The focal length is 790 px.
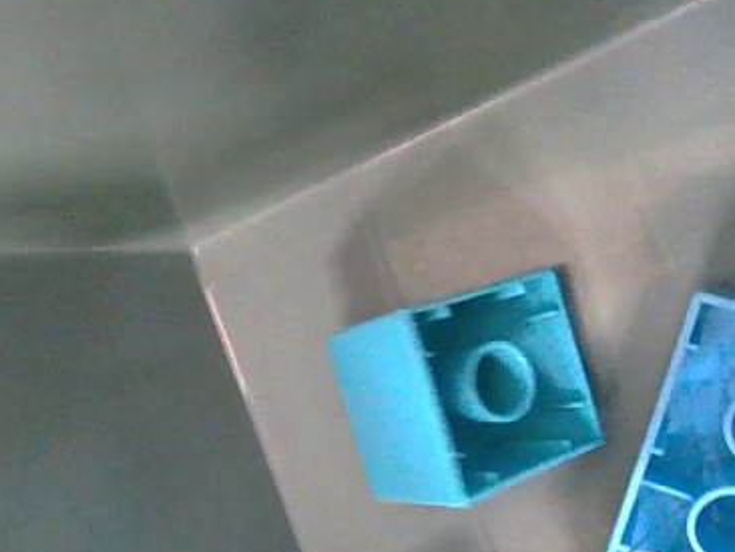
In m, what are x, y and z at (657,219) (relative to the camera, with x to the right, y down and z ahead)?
(0.048, -0.009, 0.133)

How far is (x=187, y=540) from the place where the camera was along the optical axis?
0.451 ft

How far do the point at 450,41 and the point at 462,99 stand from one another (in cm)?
2.7

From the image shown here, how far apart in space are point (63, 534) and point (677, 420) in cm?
9.7

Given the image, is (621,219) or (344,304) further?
(344,304)

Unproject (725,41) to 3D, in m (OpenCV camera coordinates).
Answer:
(0.055, -0.036, 0.128)

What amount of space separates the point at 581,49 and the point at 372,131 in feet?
0.120

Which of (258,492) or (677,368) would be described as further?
(258,492)

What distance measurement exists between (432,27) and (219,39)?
0.031 metres

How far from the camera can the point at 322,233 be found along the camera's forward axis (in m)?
0.157

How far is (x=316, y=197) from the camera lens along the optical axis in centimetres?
15.7

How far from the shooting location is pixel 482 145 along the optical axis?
144mm

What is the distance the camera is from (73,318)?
0.135 m

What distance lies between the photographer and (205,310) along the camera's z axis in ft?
0.550

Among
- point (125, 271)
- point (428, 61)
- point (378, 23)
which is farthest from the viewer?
point (125, 271)

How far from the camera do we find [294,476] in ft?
0.533

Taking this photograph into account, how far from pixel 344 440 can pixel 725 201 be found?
82 mm

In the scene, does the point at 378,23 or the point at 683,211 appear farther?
the point at 683,211

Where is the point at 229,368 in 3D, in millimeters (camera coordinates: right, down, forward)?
(-29, 20, 167)

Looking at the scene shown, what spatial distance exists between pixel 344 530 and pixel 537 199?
0.076 metres

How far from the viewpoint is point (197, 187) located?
135 mm

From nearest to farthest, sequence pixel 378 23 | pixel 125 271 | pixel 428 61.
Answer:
pixel 378 23 < pixel 428 61 < pixel 125 271

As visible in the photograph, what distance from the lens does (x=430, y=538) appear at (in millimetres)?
152
